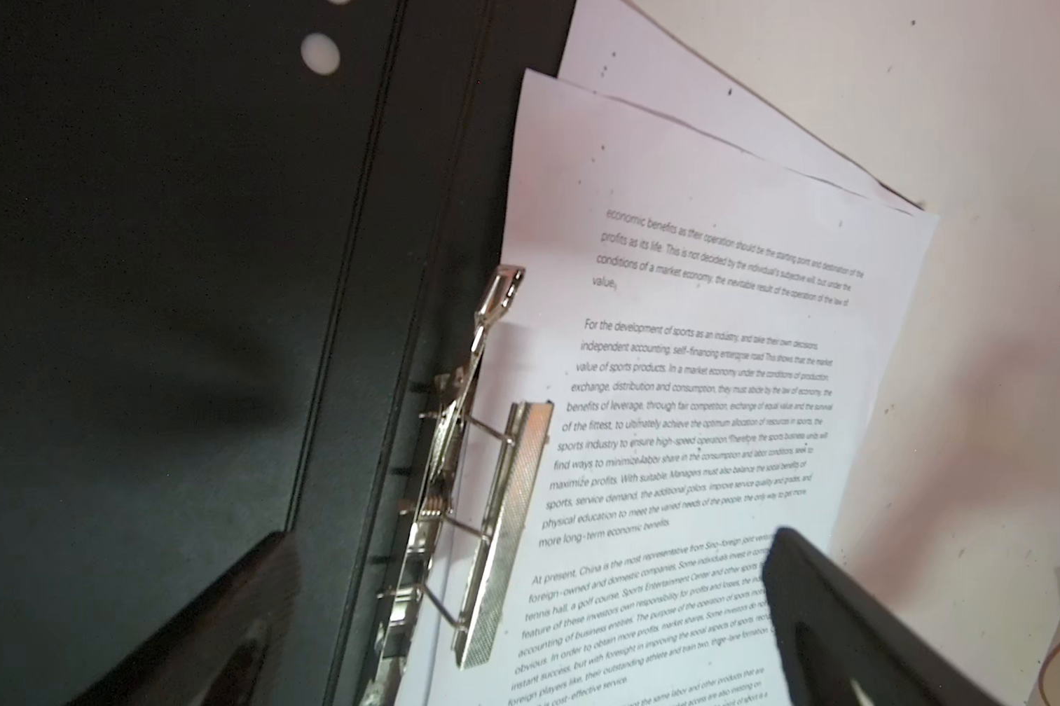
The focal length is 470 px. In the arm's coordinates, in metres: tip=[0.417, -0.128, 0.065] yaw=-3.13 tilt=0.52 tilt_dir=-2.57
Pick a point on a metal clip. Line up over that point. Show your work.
Metal clip: at (501, 523)
Going straight down, the gripper lands at: (448, 461)
Offset right in the image ≈ 0.008 m
Offset up in the image ≈ -0.009 m
Image right, in the arm's axes = (cos(yaw), sin(yaw)) = (cos(-3.13), sin(-3.13)) = (-1.000, -0.012)
Image up, in the arm's axes = (-sin(yaw), cos(yaw)) = (0.012, -1.000)
Move = offset right × image right + offset up × image up = 0.008 × (-1.000, -0.012) + (-0.009) × (0.012, -1.000) = (-0.008, 0.009) m
New position = tip + move = (0.417, -0.128) + (-0.008, 0.009) = (0.409, -0.119) m
Length of the move = √((-0.008)² + 0.009²) = 0.012 m
Lined up to begin with (within 0.02 m)? 0.012 < 0.02, so yes
